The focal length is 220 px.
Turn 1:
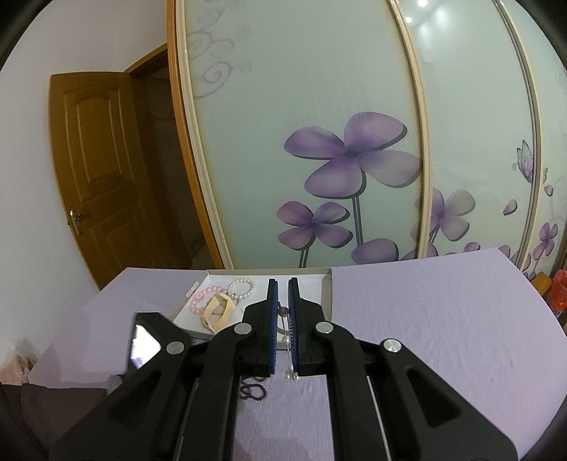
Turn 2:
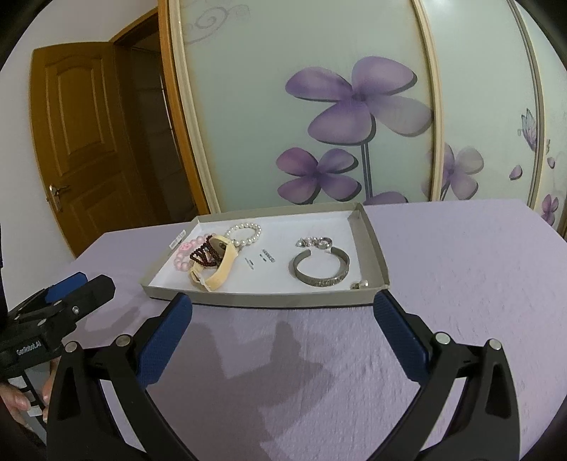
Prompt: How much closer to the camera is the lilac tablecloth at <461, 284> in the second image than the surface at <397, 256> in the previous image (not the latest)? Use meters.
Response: 0.614

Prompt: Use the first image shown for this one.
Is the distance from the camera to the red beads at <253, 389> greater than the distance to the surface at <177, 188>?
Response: No

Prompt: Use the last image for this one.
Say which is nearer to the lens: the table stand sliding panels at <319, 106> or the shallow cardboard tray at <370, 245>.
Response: shallow cardboard tray

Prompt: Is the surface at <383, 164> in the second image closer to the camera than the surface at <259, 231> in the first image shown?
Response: Yes

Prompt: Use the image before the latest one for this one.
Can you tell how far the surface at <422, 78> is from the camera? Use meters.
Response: 0.500

